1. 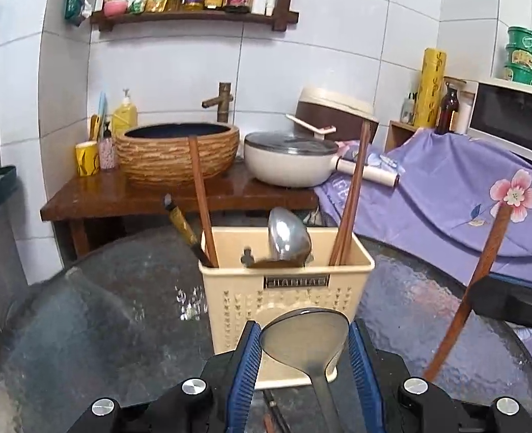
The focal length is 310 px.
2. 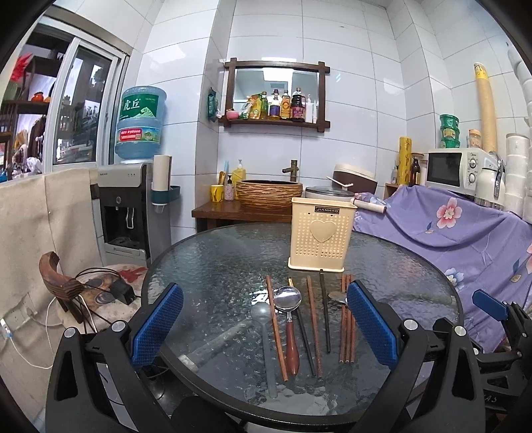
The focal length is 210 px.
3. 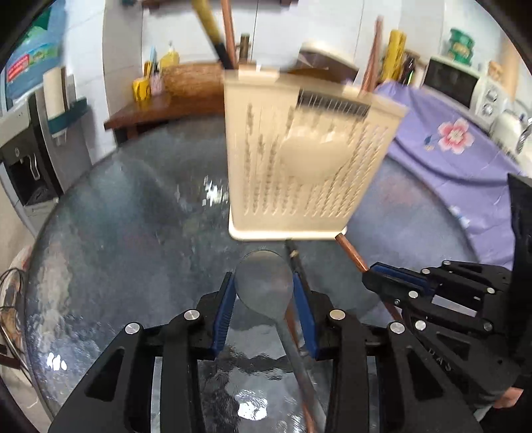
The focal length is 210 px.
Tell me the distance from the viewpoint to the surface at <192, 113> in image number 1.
Approx. 1.128 m.
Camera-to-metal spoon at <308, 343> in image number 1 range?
Approx. 0.123 m.
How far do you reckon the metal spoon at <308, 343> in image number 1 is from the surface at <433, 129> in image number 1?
Approx. 1.214 m.
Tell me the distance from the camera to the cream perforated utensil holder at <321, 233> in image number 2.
Approx. 0.424 m.
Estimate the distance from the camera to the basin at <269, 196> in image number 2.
Approx. 1.016 m.
